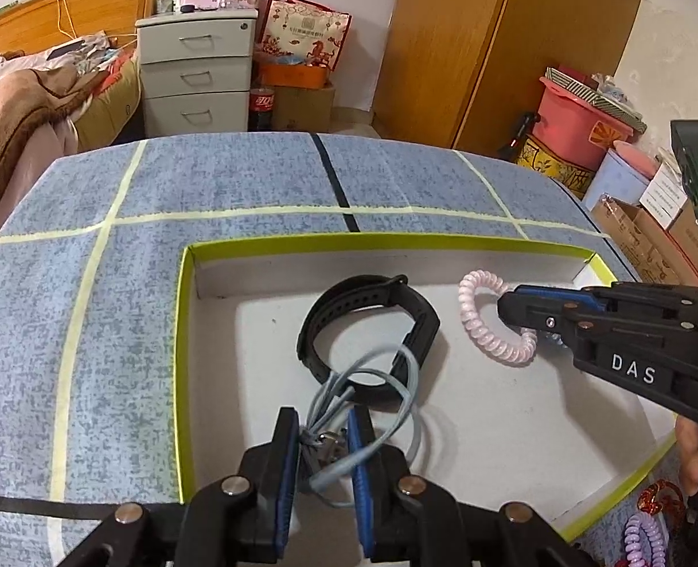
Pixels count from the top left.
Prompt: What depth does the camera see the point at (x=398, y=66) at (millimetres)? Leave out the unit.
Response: 1310

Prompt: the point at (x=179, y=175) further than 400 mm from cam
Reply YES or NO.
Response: NO

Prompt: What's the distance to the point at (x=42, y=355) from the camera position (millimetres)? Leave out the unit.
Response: 116

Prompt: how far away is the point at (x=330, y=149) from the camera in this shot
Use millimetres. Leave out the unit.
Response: 293

